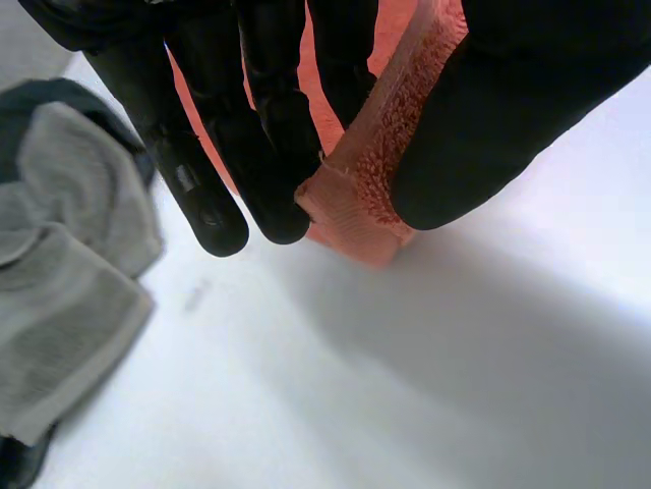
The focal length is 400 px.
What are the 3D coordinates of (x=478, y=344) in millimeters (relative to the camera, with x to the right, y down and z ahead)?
(74, 47, 193)

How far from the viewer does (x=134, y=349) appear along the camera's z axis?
0.27 m

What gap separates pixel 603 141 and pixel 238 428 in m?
0.25

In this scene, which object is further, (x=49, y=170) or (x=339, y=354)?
(x=49, y=170)

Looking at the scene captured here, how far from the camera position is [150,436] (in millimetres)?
244

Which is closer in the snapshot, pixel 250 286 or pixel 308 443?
pixel 308 443

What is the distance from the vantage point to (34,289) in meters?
0.31

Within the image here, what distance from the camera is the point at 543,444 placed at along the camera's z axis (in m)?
0.17

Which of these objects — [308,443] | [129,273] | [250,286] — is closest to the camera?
[308,443]

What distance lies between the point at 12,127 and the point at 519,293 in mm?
469

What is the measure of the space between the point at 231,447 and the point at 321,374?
6.7 cm

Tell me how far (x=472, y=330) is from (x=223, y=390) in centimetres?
14.6

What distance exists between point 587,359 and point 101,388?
0.29 metres

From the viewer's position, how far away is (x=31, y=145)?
13.57 inches

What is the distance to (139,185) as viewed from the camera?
336 mm

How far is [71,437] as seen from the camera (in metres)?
0.26

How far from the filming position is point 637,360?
0.556 ft

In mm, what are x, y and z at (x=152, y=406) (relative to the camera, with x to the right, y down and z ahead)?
(-110, 100, 250)

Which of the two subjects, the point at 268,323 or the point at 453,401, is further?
the point at 268,323

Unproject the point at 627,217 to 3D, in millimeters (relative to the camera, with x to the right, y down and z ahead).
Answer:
(143, -15, 189)

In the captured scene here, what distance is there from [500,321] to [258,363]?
134 millimetres

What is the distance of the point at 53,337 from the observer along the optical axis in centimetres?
28.8

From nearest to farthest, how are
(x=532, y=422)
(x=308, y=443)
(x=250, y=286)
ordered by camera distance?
1. (x=532, y=422)
2. (x=308, y=443)
3. (x=250, y=286)
